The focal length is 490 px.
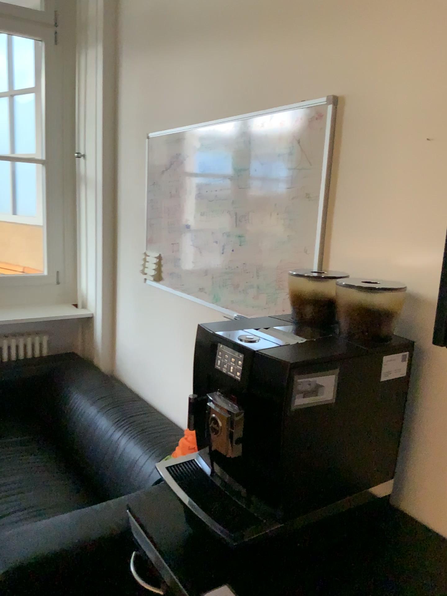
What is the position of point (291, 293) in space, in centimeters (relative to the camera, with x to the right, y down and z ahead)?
(17, 0, 121)

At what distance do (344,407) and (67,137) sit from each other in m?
2.68

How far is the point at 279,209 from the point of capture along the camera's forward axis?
1.54m

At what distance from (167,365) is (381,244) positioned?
131cm

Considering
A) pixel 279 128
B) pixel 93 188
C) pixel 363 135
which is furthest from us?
pixel 93 188

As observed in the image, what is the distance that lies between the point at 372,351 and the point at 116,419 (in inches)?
59.4

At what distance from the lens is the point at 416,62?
3.68 feet

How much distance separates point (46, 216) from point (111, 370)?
1.12 meters

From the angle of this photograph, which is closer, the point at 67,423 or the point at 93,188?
the point at 67,423

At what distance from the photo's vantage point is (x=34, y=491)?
2023mm

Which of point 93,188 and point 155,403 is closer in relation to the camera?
point 155,403

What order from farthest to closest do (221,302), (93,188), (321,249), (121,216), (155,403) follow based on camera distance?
(93,188)
(121,216)
(155,403)
(221,302)
(321,249)

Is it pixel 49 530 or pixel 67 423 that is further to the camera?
pixel 67 423

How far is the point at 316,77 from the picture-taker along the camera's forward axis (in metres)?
1.39

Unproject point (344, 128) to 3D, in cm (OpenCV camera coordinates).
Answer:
(33, -44, 132)

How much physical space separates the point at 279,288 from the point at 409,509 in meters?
0.70

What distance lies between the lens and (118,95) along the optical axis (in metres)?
2.61

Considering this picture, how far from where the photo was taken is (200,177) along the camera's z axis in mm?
1938

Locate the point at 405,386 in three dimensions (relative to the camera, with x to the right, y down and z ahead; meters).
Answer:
(0.44, 0.23, 1.19)

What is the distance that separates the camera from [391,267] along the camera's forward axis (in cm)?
122

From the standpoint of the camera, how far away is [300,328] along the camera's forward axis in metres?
1.22

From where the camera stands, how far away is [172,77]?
6.89 feet

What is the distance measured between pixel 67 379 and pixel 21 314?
624mm
